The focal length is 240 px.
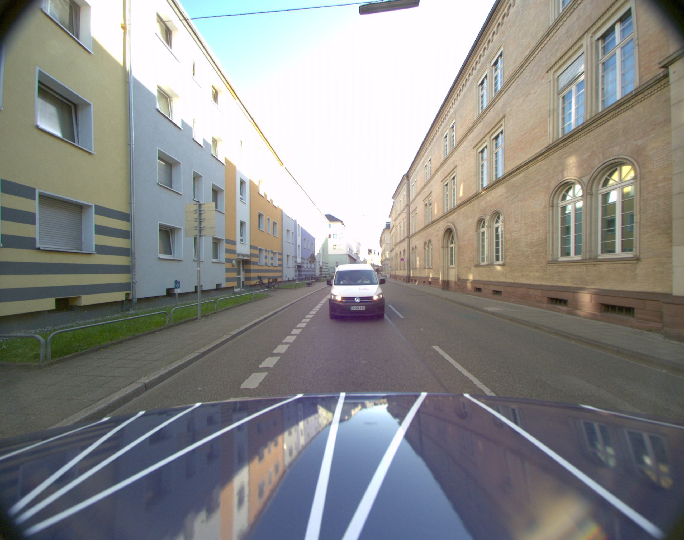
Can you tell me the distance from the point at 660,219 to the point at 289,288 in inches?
727

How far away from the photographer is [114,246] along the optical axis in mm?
7303

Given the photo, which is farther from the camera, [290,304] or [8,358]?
[290,304]

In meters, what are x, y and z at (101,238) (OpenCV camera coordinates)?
(-6.96, -0.98, 6.90)

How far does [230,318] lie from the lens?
8050 millimetres

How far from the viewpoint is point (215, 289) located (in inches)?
500

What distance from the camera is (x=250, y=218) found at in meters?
16.8

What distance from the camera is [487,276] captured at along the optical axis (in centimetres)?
1288

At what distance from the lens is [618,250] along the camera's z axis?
6630mm

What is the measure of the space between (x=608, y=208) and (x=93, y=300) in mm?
15092

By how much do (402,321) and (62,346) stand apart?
26.1 ft

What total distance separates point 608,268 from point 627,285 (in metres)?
0.65

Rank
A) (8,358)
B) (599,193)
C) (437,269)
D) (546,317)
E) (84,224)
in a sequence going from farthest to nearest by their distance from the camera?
(437,269) > (546,317) > (599,193) > (84,224) > (8,358)

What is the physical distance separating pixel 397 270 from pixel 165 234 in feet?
109

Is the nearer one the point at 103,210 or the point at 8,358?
the point at 8,358

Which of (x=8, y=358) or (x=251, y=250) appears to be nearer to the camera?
(x=8, y=358)

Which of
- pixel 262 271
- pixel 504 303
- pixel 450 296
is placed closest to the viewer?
pixel 504 303

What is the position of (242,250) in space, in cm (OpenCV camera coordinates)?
(-658, -144, 1568)

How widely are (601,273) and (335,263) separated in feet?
198

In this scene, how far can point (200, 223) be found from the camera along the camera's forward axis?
23.1 ft

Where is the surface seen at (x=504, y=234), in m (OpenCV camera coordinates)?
(7.60, -1.79, 11.30)

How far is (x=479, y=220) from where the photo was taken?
13.7 metres

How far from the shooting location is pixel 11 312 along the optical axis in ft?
16.5
